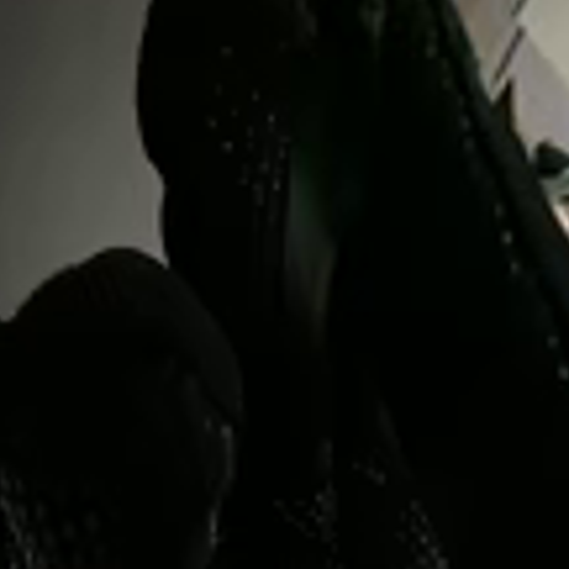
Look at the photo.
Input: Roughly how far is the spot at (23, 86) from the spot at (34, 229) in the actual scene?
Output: 25 mm.
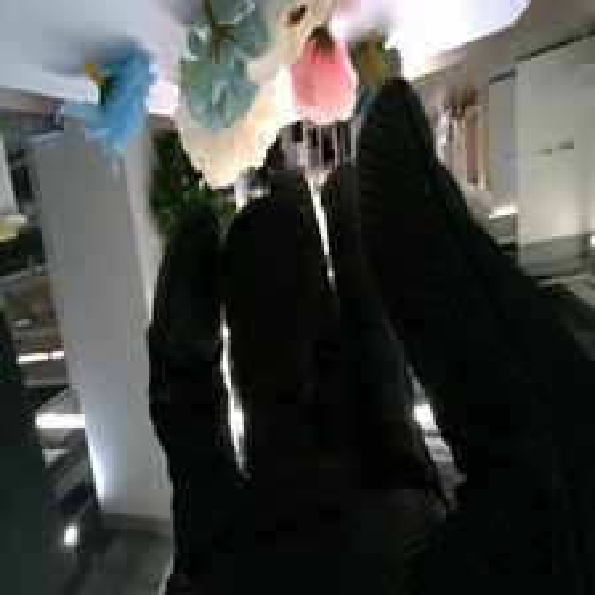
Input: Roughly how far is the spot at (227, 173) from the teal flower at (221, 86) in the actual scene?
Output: 66 mm.
